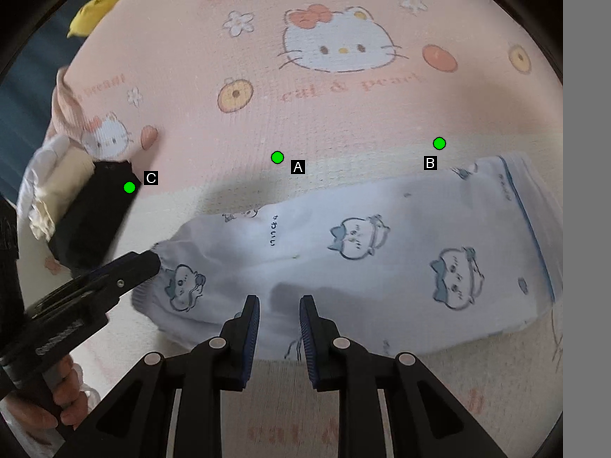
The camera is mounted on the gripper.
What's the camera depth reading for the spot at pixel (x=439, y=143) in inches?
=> About 7 inches
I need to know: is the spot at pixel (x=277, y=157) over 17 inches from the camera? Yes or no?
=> No
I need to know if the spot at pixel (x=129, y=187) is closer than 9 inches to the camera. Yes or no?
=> No
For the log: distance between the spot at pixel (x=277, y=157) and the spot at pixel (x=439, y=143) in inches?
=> About 8 inches
